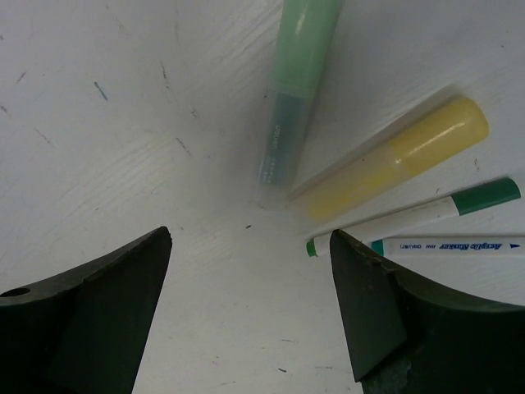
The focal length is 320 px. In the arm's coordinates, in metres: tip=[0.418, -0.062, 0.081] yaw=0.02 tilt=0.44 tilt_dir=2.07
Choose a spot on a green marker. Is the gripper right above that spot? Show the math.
Green marker: pixel (308, 20)
Spot straight below the gripper: (274, 181)
Error right in the picture ~ 0.017 m
Error up in the picture ~ 0.090 m
Picture right, in the arm's axes = (cos(yaw), sin(yaw)) = (cos(0.02), sin(0.02)) = (1.000, 0.020)
Picture up, in the arm's axes = (-sin(yaw), cos(yaw)) = (-0.020, 1.000)
Move = error right * picture right + error up * picture up = 0.017 * (1.000, 0.020) + 0.090 * (-0.020, 1.000) = (0.015, 0.090) m
Goal = tip + move = (0.418, -0.062) + (0.015, 0.090) = (0.433, 0.028) m
Length of the move = sqrt(0.015**2 + 0.090**2) = 0.091 m
Lined up (within 0.02 m)? 0.091 >= 0.02, so no
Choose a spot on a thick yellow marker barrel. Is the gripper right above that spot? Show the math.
Thick yellow marker barrel: pixel (456, 126)
Spot straight below the gripper: (274, 181)
Error right in the picture ~ 0.091 m
Error up in the picture ~ 0.045 m
Picture right, in the arm's axes = (cos(yaw), sin(yaw)) = (cos(0.02), sin(0.02)) = (1.000, 0.020)
Picture up, in the arm's axes = (-sin(yaw), cos(yaw)) = (-0.020, 1.000)
Move = error right * picture right + error up * picture up = 0.091 * (1.000, 0.020) + 0.045 * (-0.020, 1.000) = (0.090, 0.047) m
Goal = tip + move = (0.418, -0.062) + (0.090, 0.047) = (0.508, -0.015) m
Length of the move = sqrt(0.090**2 + 0.047**2) = 0.102 m
Lined up (within 0.02 m)? 0.102 >= 0.02, so no
